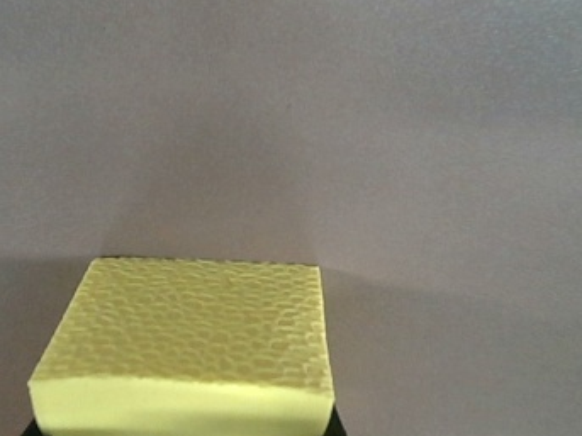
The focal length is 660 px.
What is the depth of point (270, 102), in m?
0.162
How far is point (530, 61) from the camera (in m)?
0.156
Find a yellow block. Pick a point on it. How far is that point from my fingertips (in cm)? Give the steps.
Where the fingertips would meet: at (191, 404), depth ≈ 16.4 cm
Yellow block: at (184, 379), depth ≈ 12.2 cm
Forward = object depth − fingertip depth = 12.2 − 16.4 = -4.2 cm
Right of the fingertips ≈ 0.1 cm
Down from the fingertips ≈ -2.0 cm
Total distance = √(forward² + right² + down²) = √((-4.2)² + 0.1² + (-2.0)²) = 4.7 cm
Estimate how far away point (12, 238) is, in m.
0.178
